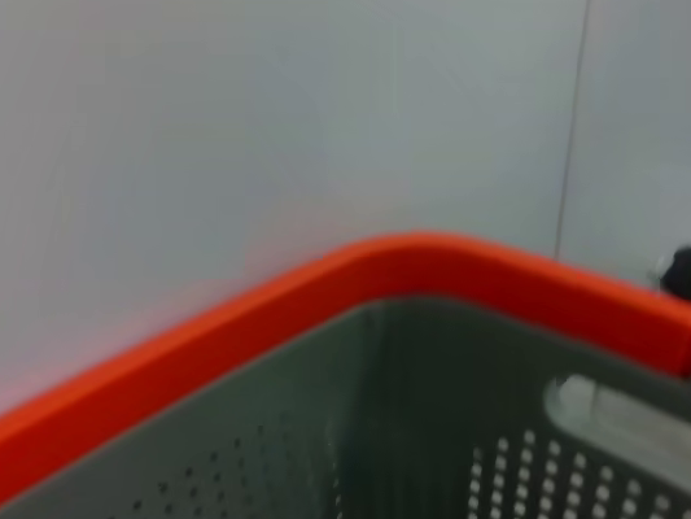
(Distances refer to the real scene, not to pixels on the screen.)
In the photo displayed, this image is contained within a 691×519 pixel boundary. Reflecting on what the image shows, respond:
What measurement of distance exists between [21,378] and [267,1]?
0.132 metres

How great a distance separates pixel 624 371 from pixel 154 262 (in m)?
0.155

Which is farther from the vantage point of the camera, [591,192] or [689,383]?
[591,192]

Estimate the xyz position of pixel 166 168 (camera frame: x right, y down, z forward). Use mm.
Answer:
(-53, -27, 235)

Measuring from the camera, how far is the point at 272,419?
0.286 metres

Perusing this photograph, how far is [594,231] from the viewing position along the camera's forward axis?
1.542 ft

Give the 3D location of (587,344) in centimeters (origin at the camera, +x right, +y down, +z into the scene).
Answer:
(8.1, 2.9, 26.9)

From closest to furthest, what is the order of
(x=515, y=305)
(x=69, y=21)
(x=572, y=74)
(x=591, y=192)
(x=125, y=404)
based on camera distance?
(x=69, y=21) → (x=125, y=404) → (x=515, y=305) → (x=572, y=74) → (x=591, y=192)

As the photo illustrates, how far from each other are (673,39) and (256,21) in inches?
12.19

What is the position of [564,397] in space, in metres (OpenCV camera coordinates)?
(0.081, 0.051, 0.296)

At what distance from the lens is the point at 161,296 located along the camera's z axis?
0.250m

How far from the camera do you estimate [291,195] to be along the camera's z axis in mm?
276

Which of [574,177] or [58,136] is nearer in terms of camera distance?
[58,136]

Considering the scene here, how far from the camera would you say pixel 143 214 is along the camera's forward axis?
23.5 centimetres

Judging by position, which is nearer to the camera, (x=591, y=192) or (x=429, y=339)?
(x=429, y=339)

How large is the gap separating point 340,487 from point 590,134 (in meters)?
0.228

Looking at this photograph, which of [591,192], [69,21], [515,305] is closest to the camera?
[69,21]

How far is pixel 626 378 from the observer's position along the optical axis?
263 mm

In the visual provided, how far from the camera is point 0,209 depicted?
20.3cm

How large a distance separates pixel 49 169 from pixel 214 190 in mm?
56

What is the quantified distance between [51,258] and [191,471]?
92 millimetres

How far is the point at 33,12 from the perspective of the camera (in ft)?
0.628

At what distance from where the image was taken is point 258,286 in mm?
269
